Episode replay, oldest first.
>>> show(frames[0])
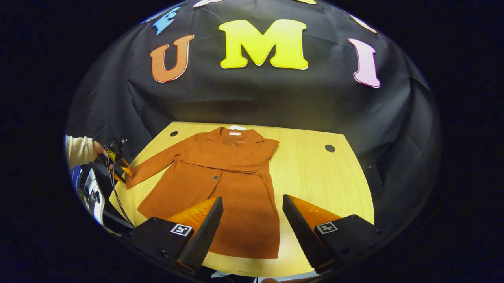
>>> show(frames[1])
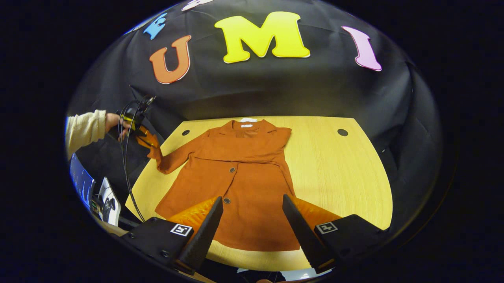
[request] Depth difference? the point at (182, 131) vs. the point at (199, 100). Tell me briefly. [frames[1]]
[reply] About 4.2 inches.
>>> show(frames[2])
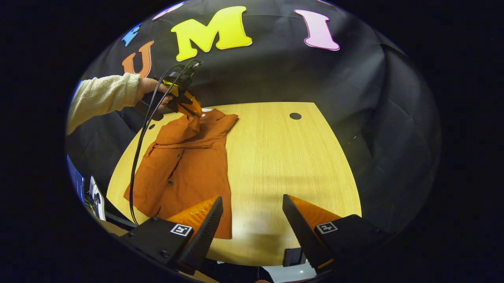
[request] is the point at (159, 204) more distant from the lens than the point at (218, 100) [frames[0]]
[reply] no
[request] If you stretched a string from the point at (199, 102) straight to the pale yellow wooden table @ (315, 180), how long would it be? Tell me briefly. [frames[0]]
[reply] I'd say 26.4 inches.
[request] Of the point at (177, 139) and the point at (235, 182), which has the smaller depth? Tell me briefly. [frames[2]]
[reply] The point at (235, 182) is in front.
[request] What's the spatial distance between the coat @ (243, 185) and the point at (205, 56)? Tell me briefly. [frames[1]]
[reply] I'd say 24.1 inches.
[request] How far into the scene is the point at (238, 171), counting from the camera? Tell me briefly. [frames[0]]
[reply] The point at (238, 171) sits about 16.5 inches away.
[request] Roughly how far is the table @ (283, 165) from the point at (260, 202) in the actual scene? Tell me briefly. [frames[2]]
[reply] Close to 5.7 inches.
